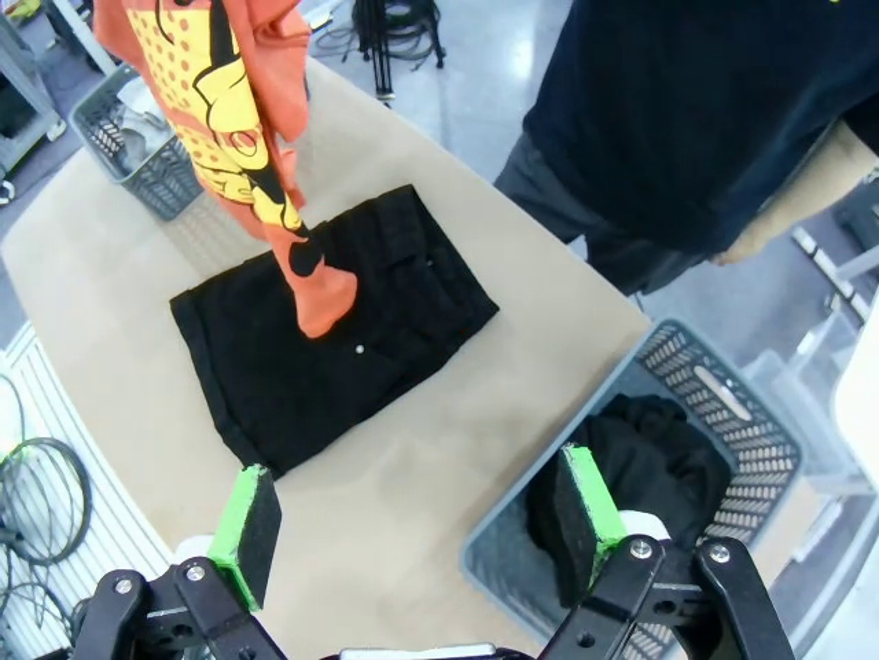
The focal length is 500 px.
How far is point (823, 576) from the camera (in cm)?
125.3
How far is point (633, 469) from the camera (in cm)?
41.3
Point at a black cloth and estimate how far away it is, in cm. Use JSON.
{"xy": [284, 392], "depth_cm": 50.8}
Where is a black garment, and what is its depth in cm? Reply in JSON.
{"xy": [679, 110], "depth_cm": 46.3}
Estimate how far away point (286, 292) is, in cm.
54.3
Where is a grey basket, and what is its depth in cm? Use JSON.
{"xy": [673, 365], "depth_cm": 49.2}
